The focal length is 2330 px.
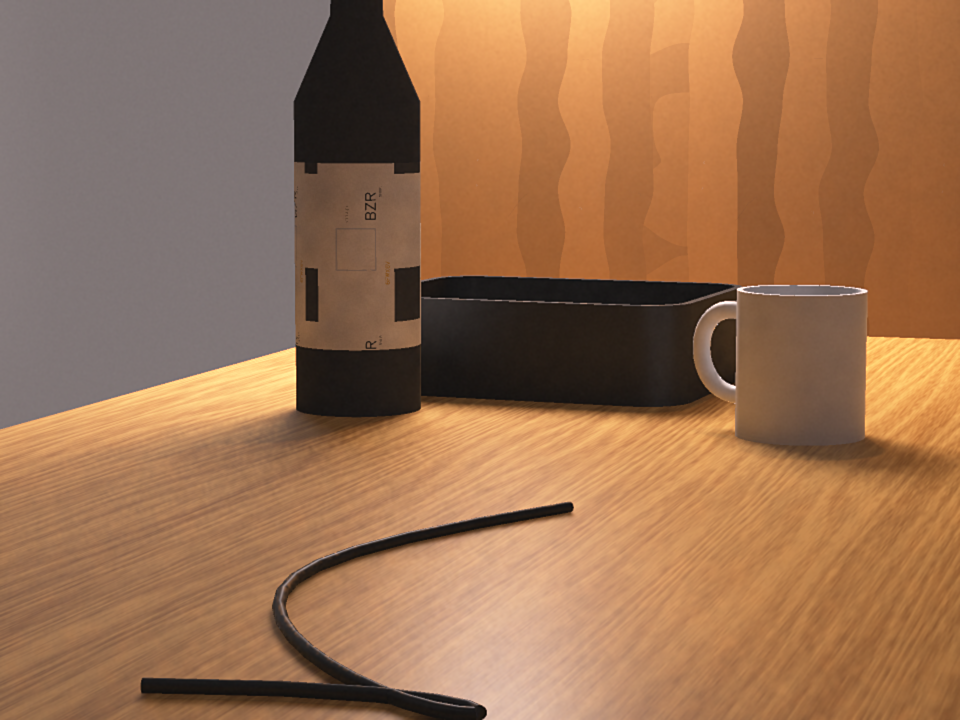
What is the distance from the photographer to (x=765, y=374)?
1.276m

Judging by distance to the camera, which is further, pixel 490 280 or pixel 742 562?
pixel 490 280

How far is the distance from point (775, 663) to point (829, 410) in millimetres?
496

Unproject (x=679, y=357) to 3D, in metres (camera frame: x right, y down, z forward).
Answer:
(0.123, -0.002, 1.430)

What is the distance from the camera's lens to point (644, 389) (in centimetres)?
142.4

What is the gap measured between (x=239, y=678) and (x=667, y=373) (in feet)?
2.271

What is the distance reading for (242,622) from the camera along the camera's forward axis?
0.849 m

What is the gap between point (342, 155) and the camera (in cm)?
136.3

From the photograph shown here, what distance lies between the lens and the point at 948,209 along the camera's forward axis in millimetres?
1803

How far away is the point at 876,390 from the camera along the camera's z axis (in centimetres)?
150.5

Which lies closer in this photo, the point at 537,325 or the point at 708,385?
the point at 708,385

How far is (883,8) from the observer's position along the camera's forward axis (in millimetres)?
1801

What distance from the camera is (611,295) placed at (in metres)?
1.609

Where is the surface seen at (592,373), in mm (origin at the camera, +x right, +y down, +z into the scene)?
(69, 8, 1434)

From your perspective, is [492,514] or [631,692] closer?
[631,692]

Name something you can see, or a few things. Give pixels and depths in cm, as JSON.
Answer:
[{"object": "mug", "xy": [792, 363], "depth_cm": 126.8}]

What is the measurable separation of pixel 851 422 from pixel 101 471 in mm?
409

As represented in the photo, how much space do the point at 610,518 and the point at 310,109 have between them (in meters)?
0.414
